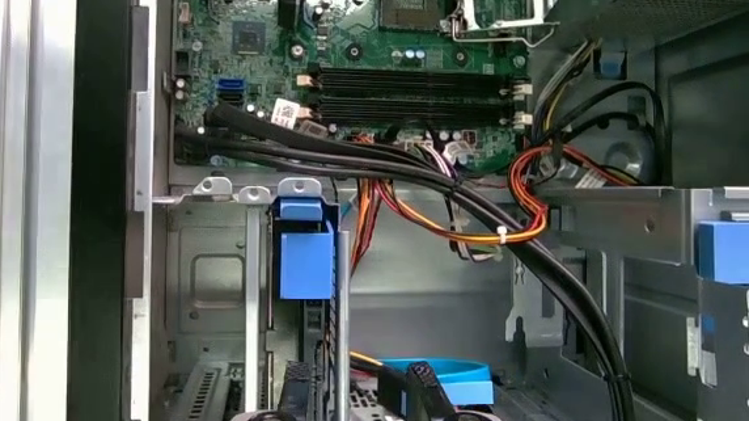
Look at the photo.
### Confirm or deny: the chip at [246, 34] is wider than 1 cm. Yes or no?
Yes

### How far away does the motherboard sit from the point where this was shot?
35.0 cm

